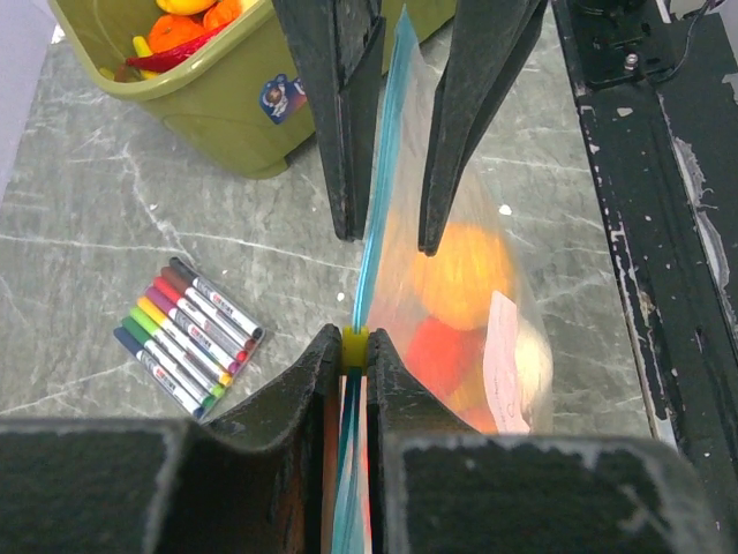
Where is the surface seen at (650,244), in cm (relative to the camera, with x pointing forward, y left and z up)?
(36.9, -21.2, 2.5)

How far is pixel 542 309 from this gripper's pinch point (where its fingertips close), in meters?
0.27

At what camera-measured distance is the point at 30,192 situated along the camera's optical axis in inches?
25.45

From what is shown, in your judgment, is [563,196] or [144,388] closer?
[563,196]

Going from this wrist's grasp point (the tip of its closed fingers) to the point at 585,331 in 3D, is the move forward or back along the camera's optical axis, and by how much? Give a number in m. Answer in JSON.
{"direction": "forward", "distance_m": 0.214}

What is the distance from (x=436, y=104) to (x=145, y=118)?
0.61 meters

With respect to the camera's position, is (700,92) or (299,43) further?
(700,92)

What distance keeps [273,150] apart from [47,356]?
1.081 feet

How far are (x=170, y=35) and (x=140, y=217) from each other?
0.20 metres

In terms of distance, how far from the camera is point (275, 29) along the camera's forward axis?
1.245ft

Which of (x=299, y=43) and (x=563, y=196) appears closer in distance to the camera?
(x=299, y=43)

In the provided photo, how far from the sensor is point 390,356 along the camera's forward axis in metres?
0.12

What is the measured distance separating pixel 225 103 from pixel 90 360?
301mm

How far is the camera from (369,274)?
0.523 feet

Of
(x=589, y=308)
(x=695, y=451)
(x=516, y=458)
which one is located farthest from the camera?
(x=589, y=308)

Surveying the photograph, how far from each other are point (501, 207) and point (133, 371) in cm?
38.1

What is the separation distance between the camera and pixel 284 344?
0.44 metres

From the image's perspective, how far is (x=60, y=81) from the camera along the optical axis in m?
0.72

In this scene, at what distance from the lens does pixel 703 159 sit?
0.37 metres

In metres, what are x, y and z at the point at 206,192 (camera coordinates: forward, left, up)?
(0.541, 0.175, 0.092)

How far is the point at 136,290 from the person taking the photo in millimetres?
525

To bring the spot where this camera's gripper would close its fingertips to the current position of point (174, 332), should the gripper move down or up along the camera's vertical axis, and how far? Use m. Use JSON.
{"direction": "down", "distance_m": 0.034}

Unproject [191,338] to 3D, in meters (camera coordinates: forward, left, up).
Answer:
(0.465, 0.164, -0.058)

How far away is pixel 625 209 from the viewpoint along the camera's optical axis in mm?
385

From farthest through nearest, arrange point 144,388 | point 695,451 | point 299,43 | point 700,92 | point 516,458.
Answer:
point 144,388 → point 700,92 → point 695,451 → point 299,43 → point 516,458

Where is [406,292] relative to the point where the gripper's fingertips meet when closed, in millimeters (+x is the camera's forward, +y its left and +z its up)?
(41, -18, 12)

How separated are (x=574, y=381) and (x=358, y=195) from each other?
283 millimetres
